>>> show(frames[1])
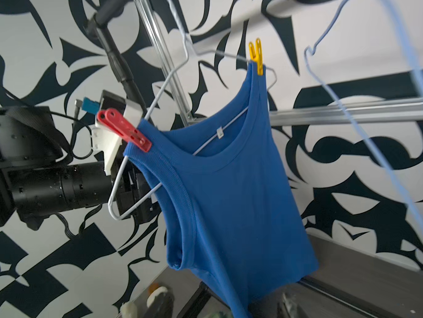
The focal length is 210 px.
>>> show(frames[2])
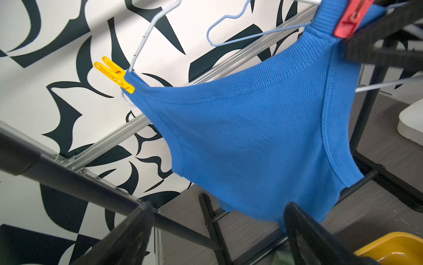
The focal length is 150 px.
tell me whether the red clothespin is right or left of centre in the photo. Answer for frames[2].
Right.
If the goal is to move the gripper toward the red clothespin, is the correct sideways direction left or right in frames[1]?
Left.
